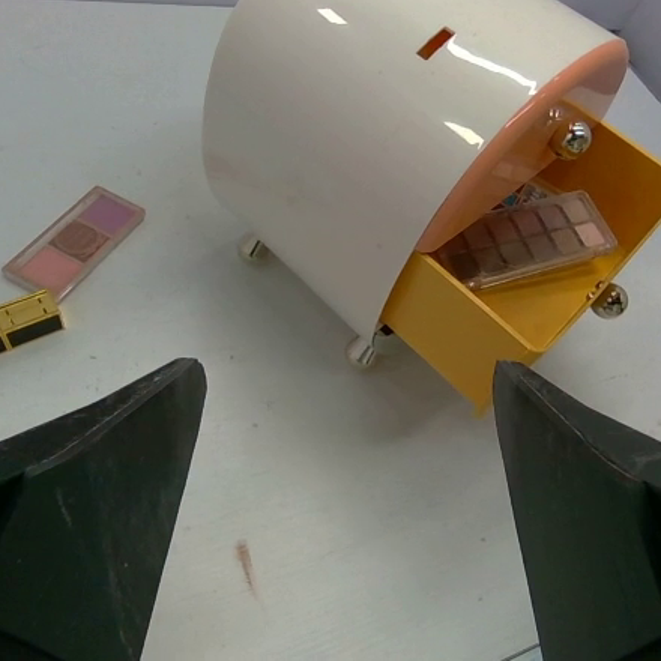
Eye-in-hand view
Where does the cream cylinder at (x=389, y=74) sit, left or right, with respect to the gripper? right
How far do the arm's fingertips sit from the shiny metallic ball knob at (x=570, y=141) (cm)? roughly 23.7 cm
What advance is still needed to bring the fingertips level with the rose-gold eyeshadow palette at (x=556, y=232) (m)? roughly 0.226 m
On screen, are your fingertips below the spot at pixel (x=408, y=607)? no
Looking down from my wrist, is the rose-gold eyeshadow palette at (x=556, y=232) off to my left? no
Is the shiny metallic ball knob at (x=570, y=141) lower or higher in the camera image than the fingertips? higher
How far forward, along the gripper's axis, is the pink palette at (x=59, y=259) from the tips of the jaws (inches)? roughly 8.7 in
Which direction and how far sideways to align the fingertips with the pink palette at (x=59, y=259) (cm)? 22.6 cm left
